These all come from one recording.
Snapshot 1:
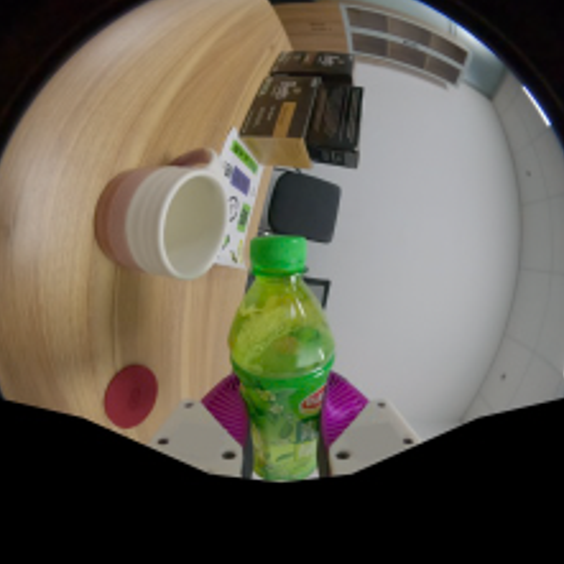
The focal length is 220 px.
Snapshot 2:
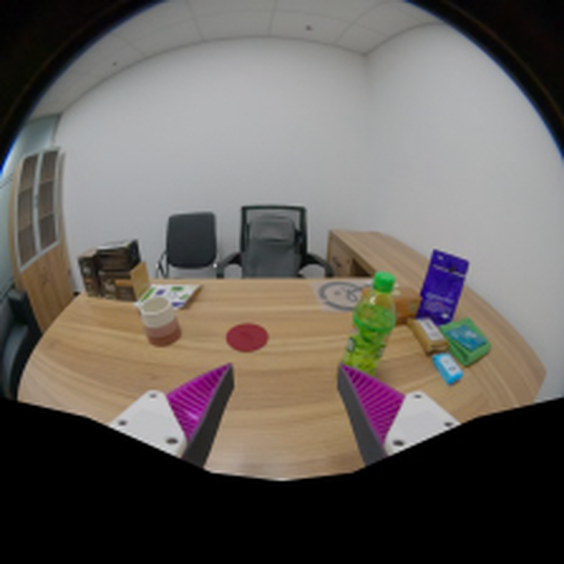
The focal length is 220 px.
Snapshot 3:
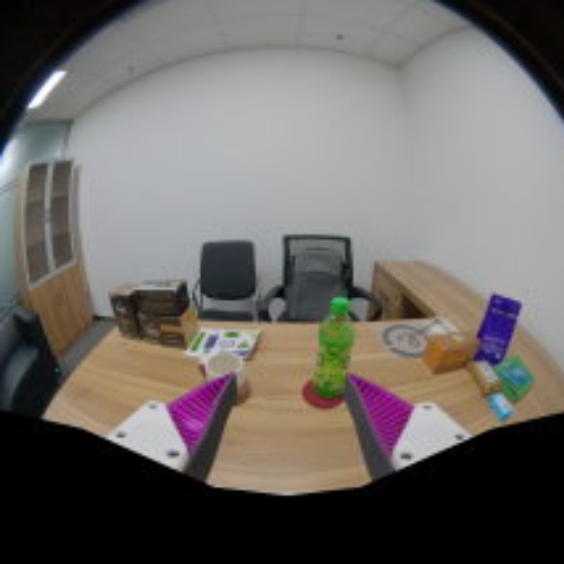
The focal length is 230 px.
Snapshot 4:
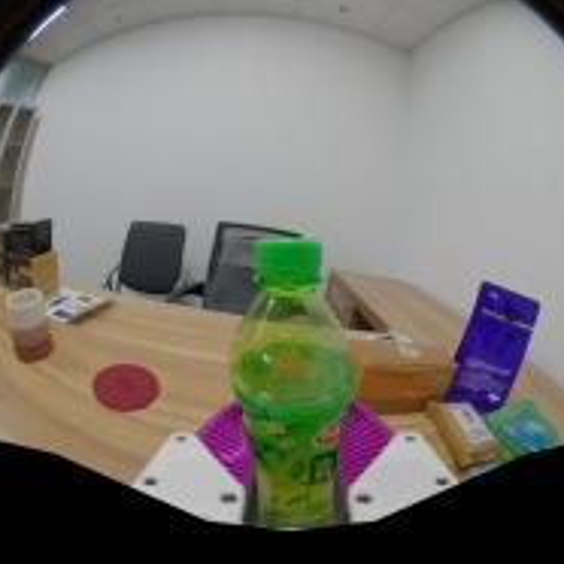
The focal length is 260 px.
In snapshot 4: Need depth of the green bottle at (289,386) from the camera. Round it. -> 9 centimetres
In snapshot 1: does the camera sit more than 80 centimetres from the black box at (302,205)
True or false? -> true
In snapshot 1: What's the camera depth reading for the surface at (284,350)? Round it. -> 9 centimetres
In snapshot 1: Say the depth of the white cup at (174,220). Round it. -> 16 centimetres
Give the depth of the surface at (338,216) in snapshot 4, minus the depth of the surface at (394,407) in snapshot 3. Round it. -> 141 centimetres
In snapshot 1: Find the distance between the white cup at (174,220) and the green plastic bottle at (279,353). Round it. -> 14 centimetres
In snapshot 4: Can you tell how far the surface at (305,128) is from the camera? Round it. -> 137 centimetres
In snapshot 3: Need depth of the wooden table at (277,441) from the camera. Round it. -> 31 centimetres
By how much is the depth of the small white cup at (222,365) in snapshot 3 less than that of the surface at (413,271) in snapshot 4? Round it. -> 84 centimetres
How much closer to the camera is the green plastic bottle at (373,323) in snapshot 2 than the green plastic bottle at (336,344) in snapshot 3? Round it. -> 9 centimetres
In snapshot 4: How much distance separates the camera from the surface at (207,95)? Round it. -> 128 centimetres
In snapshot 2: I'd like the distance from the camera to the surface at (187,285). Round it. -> 64 centimetres
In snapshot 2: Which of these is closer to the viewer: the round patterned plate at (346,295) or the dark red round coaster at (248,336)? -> the dark red round coaster
